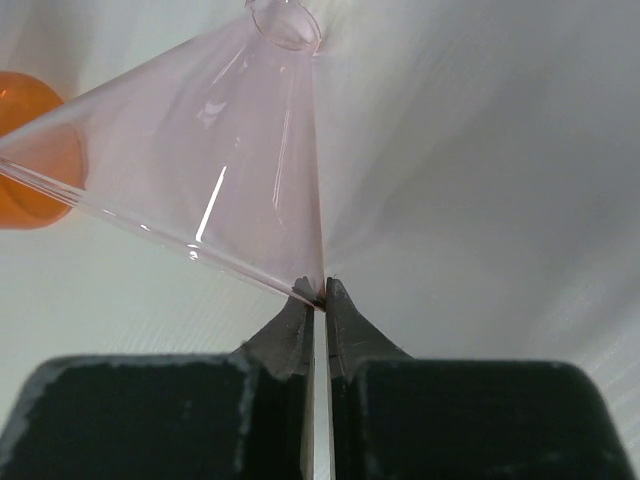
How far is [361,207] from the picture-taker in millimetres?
163

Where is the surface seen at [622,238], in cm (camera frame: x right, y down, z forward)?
(10.6, 0.1, 13.1)

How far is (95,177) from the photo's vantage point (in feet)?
0.705

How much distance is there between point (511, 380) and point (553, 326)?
0.442 feet

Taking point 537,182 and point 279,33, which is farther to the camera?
point 279,33

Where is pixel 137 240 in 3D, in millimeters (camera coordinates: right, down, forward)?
(-100, 2, 211)

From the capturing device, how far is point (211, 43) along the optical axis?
0.179 metres

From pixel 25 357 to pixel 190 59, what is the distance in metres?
0.236

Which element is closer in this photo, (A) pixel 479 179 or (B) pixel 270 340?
(B) pixel 270 340

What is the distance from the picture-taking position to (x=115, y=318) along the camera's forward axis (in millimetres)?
227

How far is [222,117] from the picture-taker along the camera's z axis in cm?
18.3

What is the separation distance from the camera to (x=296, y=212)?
176 mm

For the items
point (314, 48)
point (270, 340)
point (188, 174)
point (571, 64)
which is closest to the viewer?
point (270, 340)

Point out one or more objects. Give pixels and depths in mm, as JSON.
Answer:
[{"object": "dripper", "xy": [229, 149], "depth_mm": 184}]

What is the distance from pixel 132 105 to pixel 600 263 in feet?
0.731

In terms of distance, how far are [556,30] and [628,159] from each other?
5.0cm

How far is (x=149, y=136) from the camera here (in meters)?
0.201

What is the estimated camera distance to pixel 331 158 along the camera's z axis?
16.5cm
